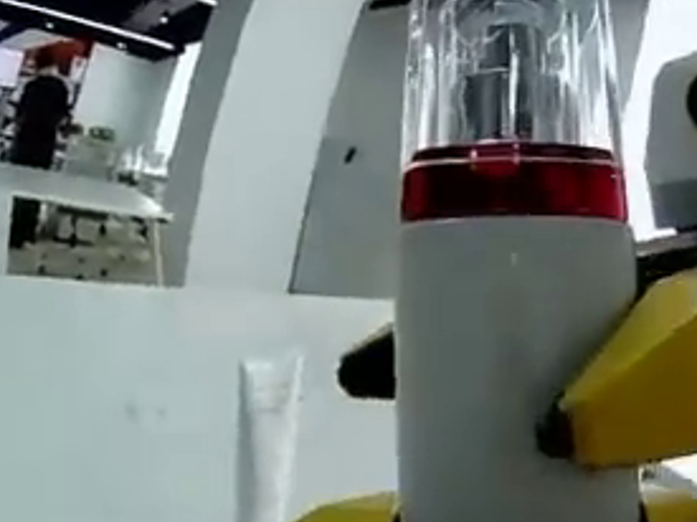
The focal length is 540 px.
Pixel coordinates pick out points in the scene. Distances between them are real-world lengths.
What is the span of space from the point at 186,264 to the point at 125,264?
1403 millimetres

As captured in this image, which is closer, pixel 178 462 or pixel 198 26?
pixel 178 462

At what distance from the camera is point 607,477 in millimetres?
70

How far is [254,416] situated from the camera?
1.277 ft

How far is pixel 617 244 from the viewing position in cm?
7.7

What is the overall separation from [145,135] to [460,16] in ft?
20.673

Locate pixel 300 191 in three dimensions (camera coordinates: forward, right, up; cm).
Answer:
(311.4, -28.9, 39.7)

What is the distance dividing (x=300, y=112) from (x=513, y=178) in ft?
9.919

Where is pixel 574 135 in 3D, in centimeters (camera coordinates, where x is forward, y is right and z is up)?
(7.9, 3.5, 2.0)

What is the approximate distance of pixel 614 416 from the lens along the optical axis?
5.9 centimetres

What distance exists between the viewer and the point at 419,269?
0.279 ft

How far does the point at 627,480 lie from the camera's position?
0.072m

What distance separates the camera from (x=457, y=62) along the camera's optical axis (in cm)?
8.6

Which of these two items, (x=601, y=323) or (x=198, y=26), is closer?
(x=601, y=323)

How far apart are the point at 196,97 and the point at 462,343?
3.127m

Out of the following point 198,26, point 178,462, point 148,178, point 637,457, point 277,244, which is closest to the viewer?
point 637,457

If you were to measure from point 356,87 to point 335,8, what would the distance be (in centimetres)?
93.1

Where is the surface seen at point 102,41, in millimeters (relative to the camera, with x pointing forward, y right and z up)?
(5473, -3067, 2422)

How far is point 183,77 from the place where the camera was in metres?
5.460

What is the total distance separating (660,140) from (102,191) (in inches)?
118.05

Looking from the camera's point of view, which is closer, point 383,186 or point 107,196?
point 107,196

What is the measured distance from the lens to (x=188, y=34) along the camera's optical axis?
538.8 centimetres

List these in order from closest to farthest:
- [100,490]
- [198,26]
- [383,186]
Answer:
1. [100,490]
2. [383,186]
3. [198,26]
